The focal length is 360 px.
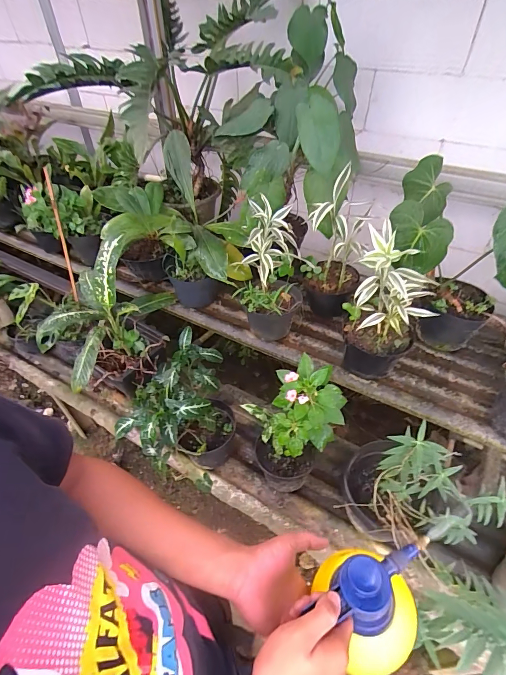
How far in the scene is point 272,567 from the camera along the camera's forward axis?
42.6 centimetres

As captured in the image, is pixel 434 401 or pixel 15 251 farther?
pixel 15 251

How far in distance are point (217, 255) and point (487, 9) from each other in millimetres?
1052

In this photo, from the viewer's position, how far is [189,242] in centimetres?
112.0

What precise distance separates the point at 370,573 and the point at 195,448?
2.456 feet

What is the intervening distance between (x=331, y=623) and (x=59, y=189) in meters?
1.490

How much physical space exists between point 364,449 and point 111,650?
834 mm

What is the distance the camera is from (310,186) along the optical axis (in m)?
1.013

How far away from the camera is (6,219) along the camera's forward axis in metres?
1.686

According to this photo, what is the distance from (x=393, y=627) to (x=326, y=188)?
37.21 inches

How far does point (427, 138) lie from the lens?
4.480 feet

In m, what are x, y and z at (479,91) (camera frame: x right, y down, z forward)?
(0.750, -0.815, 1.174)

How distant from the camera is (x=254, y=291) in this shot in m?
1.065

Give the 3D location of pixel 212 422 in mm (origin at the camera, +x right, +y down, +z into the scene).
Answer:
(-118, 245, 1030)

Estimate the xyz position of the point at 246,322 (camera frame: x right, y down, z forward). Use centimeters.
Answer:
(-2.2, -4.9, 116.7)

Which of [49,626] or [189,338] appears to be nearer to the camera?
[49,626]

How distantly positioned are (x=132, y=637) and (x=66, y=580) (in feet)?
0.298

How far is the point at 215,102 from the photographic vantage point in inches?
55.09

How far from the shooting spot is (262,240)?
0.958 metres

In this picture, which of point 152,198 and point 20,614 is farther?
point 152,198

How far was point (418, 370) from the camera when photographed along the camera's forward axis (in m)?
1.025

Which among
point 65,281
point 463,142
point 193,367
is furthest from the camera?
point 65,281

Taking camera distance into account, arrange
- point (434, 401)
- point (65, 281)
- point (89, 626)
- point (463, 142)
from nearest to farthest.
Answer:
point (89, 626) → point (434, 401) → point (463, 142) → point (65, 281)
